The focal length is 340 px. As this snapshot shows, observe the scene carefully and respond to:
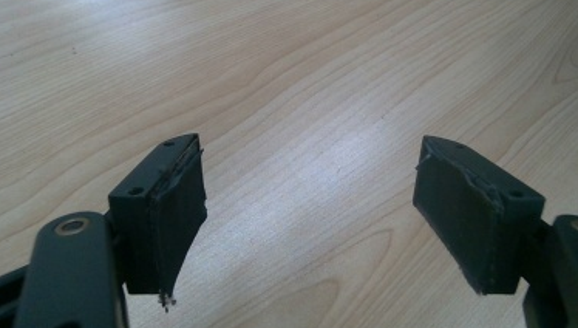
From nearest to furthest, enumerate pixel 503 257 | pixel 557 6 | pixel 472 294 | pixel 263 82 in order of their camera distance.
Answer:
pixel 503 257, pixel 472 294, pixel 263 82, pixel 557 6

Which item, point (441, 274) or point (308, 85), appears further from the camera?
point (308, 85)

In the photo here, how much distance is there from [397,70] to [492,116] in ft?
0.222

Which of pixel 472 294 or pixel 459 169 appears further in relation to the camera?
pixel 472 294

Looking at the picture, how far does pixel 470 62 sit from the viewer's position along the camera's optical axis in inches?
9.49

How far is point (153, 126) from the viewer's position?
7.48 inches

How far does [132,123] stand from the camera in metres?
0.189

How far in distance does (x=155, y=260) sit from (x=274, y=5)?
8.89 inches

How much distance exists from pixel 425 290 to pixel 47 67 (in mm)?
249

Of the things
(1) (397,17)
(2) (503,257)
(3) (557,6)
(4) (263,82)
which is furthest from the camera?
(3) (557,6)

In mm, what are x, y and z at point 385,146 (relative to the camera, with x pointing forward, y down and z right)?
(198, -11, 57)

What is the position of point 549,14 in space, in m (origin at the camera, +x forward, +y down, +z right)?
(0.280, -0.126, 0.219)

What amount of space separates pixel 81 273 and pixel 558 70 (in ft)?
1.031

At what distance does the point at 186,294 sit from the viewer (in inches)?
5.85

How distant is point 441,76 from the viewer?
231 millimetres

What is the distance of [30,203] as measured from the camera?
6.37 inches

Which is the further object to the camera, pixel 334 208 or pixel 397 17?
pixel 397 17

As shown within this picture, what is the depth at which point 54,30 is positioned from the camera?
0.219 metres

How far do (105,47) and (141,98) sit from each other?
2.04 inches

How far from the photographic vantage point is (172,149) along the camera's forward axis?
96 millimetres

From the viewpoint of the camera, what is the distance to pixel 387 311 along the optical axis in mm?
153

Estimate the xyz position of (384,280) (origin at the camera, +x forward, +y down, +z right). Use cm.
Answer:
(15.9, 5.5, 4.5)

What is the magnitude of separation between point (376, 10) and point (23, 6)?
0.834ft
